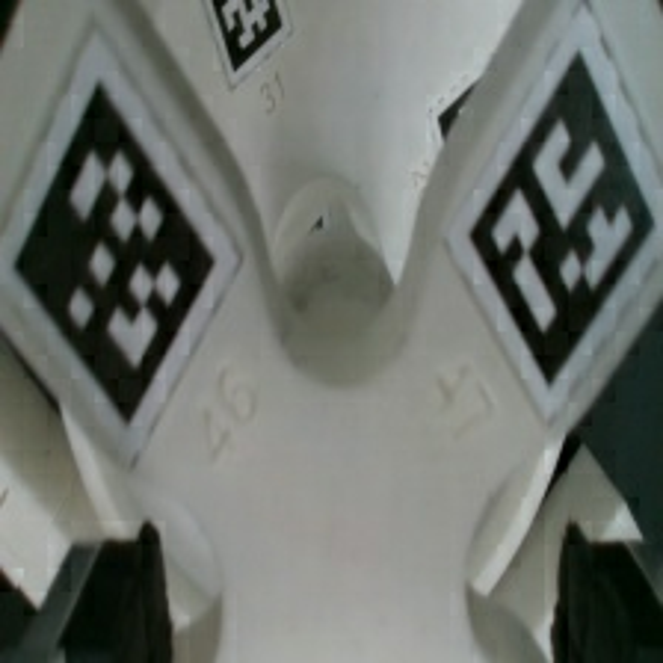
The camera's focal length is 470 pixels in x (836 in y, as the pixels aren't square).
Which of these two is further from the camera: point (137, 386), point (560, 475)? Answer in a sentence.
That would be point (560, 475).
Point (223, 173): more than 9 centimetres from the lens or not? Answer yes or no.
No.
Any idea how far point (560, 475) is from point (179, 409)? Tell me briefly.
roughly 19 centimetres
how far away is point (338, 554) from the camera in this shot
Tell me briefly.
8 centimetres from the camera.
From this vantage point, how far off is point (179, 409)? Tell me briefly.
Around 7 centimetres.
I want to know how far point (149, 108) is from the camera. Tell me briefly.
Roughly 6 centimetres.
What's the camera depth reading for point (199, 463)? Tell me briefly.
7 centimetres or so.
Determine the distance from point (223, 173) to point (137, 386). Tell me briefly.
2 centimetres
